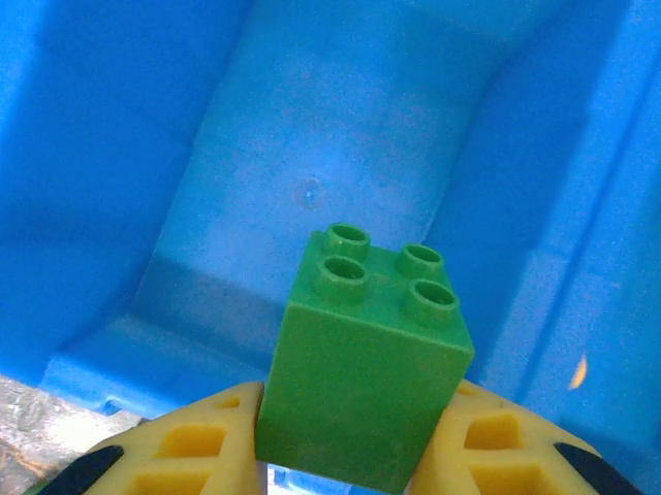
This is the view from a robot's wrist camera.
Q1. the point at column 92, row 193 or the green brick near column 367, row 371 nearer to camera
Answer in JSON.
A1. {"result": "green brick near column 367, row 371"}

Q2. Relative to the camera, is the point at column 407, row 458 farther off than the point at column 454, row 79? Answer in JSON.
A2. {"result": false}

Q3. what's the real distance the point at column 274, row 390 to the green brick near column 367, row 371
Answer in inches. Answer in JSON.
A3. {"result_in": 0.6}

Q4. how far away is the point at column 280, row 274 from the camera in this shot
Answer in inches. Answer in JSON.
A4. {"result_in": 8.1}

Q5. Tell me the distance from the camera to the point at column 274, row 390. Answer in inches. Answer in JSON.
A5. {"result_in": 2.7}

Q6. Taking depth into account, what's the distance between the point at column 407, row 458 and the point at column 272, row 113, in inches? Answer in JSON.
A6. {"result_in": 7.1}

Q7. Can you tell how far the point at column 272, row 113 is from the camera, in inches? Answer in JSON.
A7. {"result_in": 8.1}

